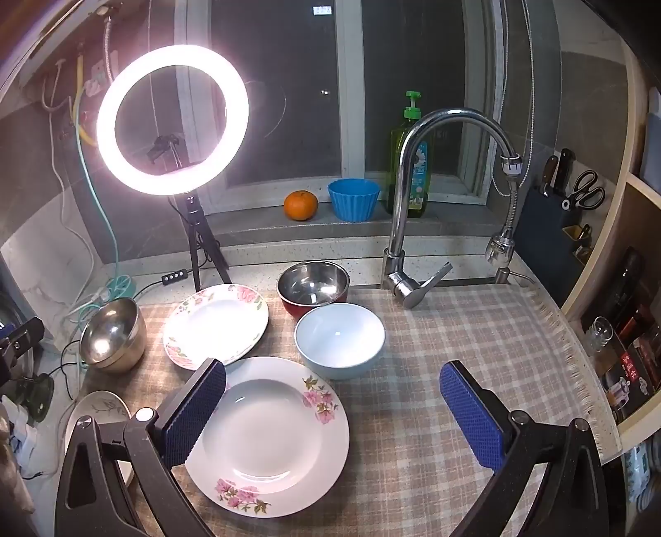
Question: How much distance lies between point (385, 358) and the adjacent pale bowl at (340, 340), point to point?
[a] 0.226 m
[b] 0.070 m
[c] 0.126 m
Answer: b

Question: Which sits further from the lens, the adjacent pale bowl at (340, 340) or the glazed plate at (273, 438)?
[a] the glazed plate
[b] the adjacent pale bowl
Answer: b

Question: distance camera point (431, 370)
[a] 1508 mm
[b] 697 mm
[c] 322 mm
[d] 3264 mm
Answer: c

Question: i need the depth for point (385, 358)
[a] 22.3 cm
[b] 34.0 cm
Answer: b

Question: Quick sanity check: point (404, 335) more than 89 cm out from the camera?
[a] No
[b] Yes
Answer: a

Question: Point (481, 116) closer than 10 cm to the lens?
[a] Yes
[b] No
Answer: b

